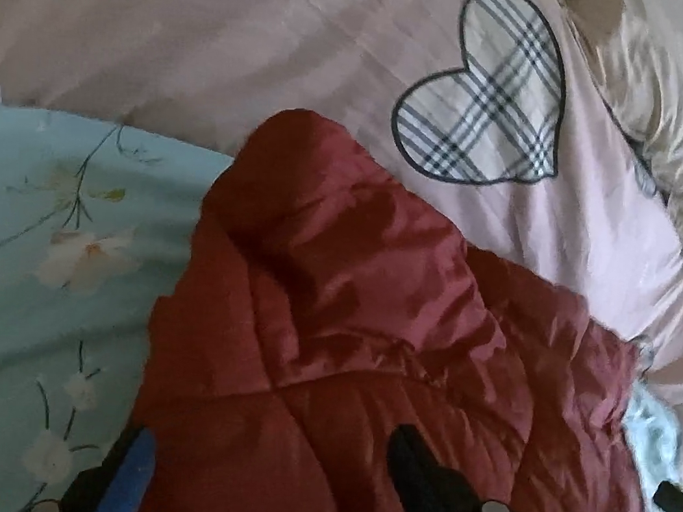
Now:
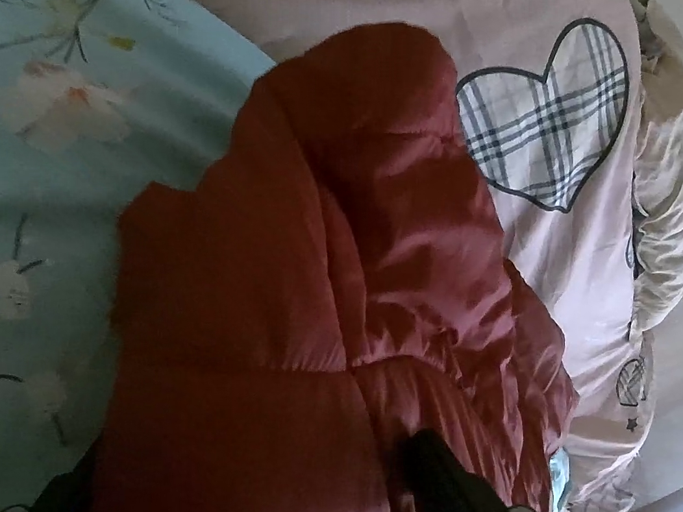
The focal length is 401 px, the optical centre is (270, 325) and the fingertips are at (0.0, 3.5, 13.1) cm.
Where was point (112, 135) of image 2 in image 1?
[128, 270]
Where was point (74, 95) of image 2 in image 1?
[91, 250]
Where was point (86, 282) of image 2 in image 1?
[132, 377]
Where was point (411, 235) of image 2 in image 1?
[333, 279]
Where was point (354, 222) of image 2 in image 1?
[286, 284]
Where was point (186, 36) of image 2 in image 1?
[160, 171]
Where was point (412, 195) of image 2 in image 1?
[323, 249]
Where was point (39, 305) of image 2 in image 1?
[102, 397]
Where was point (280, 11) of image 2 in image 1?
[226, 116]
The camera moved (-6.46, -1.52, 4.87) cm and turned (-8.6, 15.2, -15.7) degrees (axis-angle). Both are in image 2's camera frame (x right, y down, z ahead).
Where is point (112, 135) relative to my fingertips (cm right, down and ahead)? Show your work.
Match in image 1: (128, 270)
Lens distortion: too large to triangulate
Depth ≈ 16.6 cm
Right of the camera ≈ -7.5 cm
Down from the camera ≈ -9.1 cm
From the fingertips = (right, down, depth) - fingertips = (-7.5, -9.1, 16.6) - (0.0, 3.5, 13.1) = (-7.5, -12.6, 3.5) cm
Between the fingers? no
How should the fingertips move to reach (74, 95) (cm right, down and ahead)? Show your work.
Match in image 1: (91, 250)
Lens distortion: too large to triangulate
Depth ≈ 15.0 cm
Right of the camera ≈ -9.2 cm
Down from the camera ≈ -10.8 cm
From the fingertips = (right, down, depth) - fingertips = (-9.2, -10.8, 15.0) - (0.0, 3.5, 13.1) = (-9.2, -14.3, 1.9) cm
Between the fingers? no
